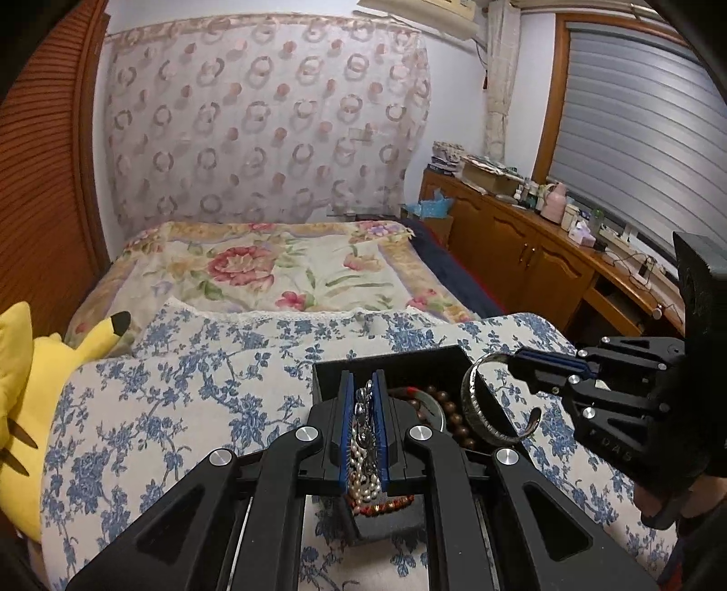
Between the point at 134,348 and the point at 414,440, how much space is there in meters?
0.642

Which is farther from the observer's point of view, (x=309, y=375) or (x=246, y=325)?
(x=246, y=325)

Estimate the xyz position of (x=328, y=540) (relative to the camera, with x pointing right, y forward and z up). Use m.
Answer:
(-0.024, 0.141, -0.157)

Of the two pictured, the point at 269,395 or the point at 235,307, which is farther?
the point at 235,307

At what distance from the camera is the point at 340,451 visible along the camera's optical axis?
75 millimetres

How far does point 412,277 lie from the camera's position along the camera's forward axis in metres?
1.008

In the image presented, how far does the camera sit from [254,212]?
1782 mm

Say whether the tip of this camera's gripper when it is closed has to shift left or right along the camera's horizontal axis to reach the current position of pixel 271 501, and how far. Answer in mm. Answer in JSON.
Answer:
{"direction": "left", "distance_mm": 21}

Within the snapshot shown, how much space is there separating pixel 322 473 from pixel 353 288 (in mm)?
843

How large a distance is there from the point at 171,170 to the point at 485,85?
246.0cm

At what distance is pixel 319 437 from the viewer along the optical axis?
7.7 centimetres

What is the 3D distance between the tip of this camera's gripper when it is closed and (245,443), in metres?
0.133

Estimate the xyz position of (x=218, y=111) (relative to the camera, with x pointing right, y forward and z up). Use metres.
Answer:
(-0.913, 1.261, 1.249)

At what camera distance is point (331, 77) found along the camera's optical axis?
1.362 metres

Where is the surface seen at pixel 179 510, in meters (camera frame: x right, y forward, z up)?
(-0.046, 0.044, -0.050)

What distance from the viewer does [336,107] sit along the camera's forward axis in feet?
4.975

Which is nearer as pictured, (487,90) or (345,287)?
(345,287)

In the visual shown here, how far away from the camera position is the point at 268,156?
1581 mm

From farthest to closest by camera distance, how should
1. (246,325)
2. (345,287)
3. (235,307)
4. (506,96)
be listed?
1. (506,96)
2. (345,287)
3. (235,307)
4. (246,325)

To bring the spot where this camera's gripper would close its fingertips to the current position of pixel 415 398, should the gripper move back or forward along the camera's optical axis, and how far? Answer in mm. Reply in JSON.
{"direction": "forward", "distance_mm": 102}

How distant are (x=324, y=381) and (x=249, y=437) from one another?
8.0cm

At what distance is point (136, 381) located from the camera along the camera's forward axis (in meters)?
0.206

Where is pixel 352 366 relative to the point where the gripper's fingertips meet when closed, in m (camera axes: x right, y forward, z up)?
(-0.008, 0.077, -0.008)

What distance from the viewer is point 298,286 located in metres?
0.870

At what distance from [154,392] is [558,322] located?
150.4 cm

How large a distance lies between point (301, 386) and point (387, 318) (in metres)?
0.443

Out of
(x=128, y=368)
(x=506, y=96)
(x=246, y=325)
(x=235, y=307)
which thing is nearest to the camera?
(x=128, y=368)
